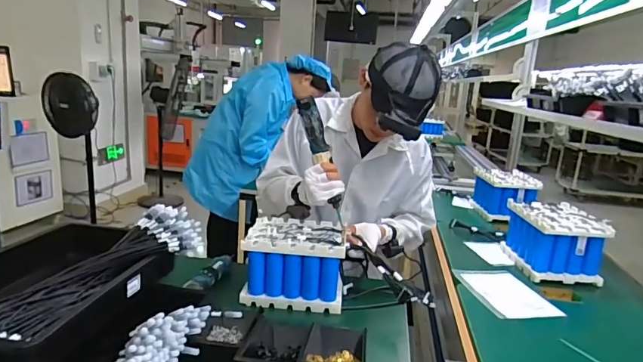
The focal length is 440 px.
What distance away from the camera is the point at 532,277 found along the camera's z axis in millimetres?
1079

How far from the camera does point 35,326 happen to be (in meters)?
0.690

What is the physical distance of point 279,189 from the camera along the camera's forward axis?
1.196 metres

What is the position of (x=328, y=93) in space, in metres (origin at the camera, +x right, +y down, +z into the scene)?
(0.035, -0.448, 2.235)

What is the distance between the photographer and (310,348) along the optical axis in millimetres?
831

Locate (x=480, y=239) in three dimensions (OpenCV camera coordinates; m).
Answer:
(0.493, 0.180, 1.344)

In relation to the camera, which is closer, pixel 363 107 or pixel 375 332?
pixel 375 332

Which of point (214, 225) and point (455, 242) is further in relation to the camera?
point (214, 225)

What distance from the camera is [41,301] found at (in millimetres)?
764

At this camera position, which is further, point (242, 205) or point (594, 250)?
point (242, 205)

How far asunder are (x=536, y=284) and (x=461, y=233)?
0.355 metres

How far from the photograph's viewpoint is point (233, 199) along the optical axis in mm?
2192

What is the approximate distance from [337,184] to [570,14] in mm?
1390

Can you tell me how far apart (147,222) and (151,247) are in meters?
0.082

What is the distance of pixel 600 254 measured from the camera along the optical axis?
102.8 centimetres

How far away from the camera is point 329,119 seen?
1.208 meters

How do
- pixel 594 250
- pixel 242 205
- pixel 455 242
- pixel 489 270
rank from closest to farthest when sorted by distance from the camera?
pixel 594 250
pixel 489 270
pixel 455 242
pixel 242 205

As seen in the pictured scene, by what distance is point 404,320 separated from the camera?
3.208 feet

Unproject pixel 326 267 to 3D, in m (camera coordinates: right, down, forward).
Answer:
(0.012, 0.193, 0.974)

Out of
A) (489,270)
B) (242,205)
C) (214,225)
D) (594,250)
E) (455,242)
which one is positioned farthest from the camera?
(214,225)

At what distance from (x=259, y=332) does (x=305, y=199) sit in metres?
0.376

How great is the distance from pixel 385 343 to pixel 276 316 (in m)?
0.253

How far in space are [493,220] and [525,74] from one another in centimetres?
96.8
